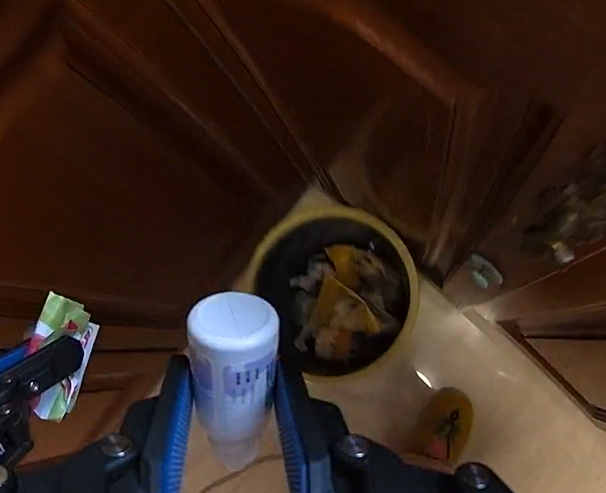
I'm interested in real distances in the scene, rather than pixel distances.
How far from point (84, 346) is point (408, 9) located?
0.209 m

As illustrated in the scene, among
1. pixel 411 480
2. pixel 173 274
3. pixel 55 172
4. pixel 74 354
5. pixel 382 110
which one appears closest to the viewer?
pixel 411 480

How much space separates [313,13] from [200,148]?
29.1cm

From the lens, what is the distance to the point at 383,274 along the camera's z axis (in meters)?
0.644

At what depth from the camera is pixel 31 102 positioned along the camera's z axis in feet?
0.825

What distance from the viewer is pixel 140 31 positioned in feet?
0.964

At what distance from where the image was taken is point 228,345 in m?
0.095

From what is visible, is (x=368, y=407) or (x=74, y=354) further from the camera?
(x=368, y=407)

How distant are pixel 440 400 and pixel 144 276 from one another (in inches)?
21.33

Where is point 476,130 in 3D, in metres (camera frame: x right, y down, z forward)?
(0.092, -0.059, 0.194)

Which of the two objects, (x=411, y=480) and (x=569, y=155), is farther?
(x=569, y=155)

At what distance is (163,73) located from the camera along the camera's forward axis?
0.347m

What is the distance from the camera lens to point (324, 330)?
66.2cm

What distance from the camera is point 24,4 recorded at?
0.194 meters

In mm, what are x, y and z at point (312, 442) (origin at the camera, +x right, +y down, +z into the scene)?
(3, 43, 84)

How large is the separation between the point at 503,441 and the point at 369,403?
0.274m

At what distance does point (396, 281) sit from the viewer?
0.637m

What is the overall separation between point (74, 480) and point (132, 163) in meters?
0.375

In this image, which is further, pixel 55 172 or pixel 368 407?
pixel 368 407

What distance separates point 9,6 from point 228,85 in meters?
0.266

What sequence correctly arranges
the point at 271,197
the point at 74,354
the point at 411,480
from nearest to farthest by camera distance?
the point at 411,480
the point at 74,354
the point at 271,197

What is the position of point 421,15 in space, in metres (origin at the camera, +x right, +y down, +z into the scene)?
(0.051, -0.090, 0.139)

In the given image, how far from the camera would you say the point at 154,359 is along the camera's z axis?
2.306 ft
